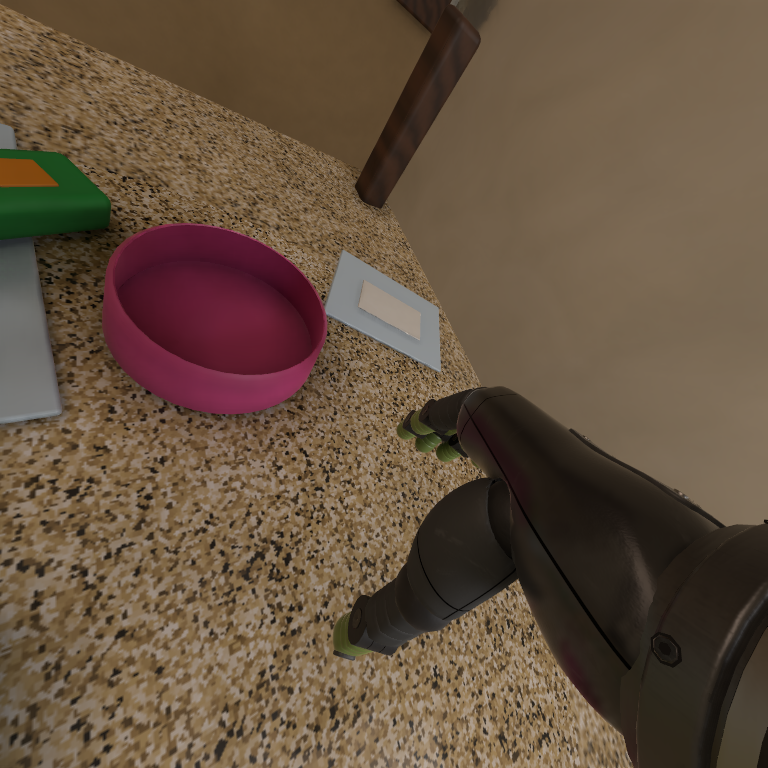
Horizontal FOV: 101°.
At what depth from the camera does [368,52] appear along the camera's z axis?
106.6 centimetres

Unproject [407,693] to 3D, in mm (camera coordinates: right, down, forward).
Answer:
(17, 225, 228)

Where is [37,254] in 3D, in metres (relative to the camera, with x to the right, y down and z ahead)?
(-0.263, -0.098, 0.237)

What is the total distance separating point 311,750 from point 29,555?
0.635ft

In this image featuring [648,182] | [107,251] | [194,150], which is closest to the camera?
[107,251]

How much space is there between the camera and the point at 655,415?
2.627ft

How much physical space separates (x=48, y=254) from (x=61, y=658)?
0.885 ft

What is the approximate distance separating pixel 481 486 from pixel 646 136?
1139mm

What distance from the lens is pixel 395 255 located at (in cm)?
53.7

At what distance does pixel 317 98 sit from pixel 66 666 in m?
1.526

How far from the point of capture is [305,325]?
34.2 centimetres

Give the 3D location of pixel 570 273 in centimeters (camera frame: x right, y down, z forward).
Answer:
(55.7, -33.0, 93.5)

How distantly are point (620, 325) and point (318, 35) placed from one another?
1274mm

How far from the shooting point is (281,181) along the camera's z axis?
46.1cm

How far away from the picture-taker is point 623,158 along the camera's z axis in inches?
32.41

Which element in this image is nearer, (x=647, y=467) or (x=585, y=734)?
(x=585, y=734)

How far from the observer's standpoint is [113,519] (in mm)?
189

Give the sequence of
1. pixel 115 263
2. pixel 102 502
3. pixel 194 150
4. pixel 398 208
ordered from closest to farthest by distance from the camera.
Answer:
pixel 102 502 → pixel 115 263 → pixel 194 150 → pixel 398 208

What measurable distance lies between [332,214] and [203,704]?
547 mm

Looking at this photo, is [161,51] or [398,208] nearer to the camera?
[161,51]

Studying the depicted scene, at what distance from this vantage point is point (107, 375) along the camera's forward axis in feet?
0.733

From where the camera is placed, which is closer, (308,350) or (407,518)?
(407,518)

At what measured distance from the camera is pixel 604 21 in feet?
2.752
